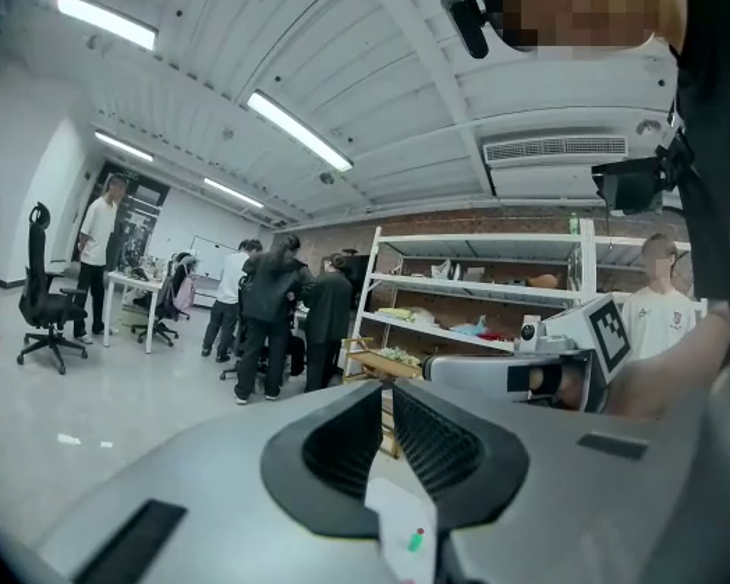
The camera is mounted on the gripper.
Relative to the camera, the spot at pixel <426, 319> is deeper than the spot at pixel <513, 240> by 0.75 m.
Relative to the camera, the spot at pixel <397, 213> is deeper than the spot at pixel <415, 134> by 1.15 m.
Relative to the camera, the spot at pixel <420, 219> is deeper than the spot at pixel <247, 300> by 0.94 m.
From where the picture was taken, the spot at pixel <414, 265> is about 2.65 m away.
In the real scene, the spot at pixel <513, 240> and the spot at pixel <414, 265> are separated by 1.36 m, point to point.
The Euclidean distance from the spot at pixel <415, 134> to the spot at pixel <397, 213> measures 1.24 m.
